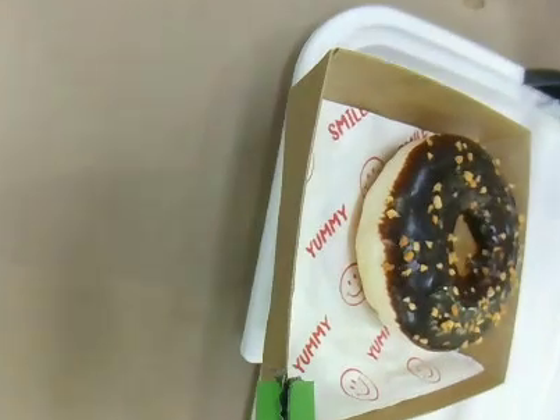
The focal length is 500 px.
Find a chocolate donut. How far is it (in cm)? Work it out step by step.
Position in the image: (420, 257)
Endpoints: (433, 349), (443, 135)
Apparent span = √((443 - 433)² + (349 - 135)²) = 214 px
Physical span ≈ 8.2 cm
Depth = focal length × physical span / apparent span = 500 × 8.2 / 214 = 19.2 cm
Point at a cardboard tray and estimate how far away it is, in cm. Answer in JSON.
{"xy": [302, 167], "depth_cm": 15.0}
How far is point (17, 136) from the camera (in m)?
0.21
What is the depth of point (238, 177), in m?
0.24
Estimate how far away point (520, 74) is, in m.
0.24
